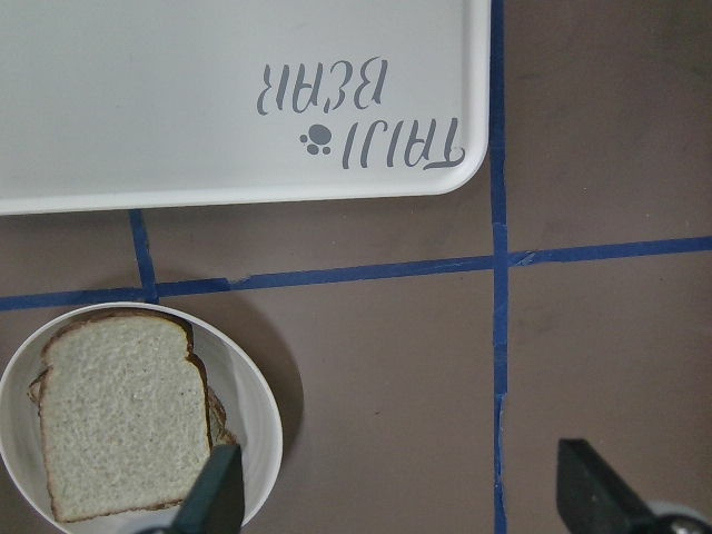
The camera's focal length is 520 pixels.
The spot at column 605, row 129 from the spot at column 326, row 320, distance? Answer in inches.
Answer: Approximately 9.0 in.
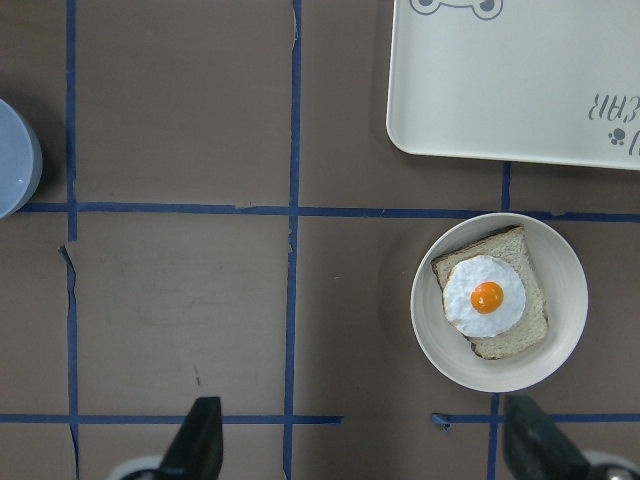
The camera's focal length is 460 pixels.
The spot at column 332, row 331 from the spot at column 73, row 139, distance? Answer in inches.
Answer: Approximately 13.9 in.
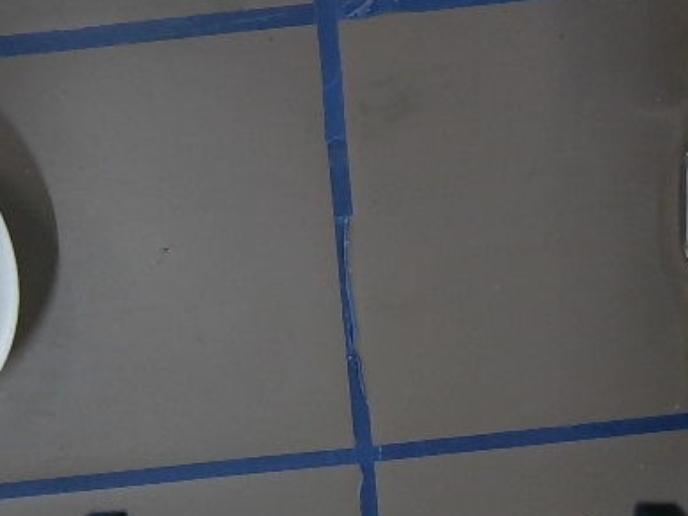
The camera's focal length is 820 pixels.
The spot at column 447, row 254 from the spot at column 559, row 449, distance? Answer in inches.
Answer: Approximately 5.2 in.
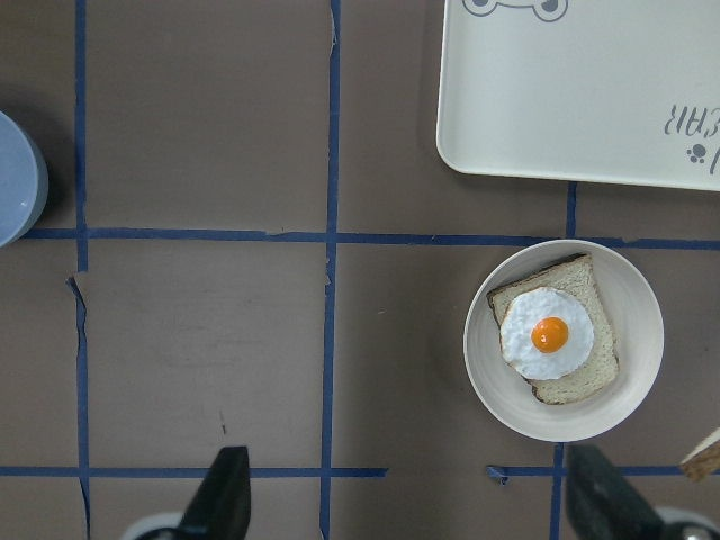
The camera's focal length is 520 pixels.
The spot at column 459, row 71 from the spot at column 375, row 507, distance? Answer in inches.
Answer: Approximately 17.6 in.
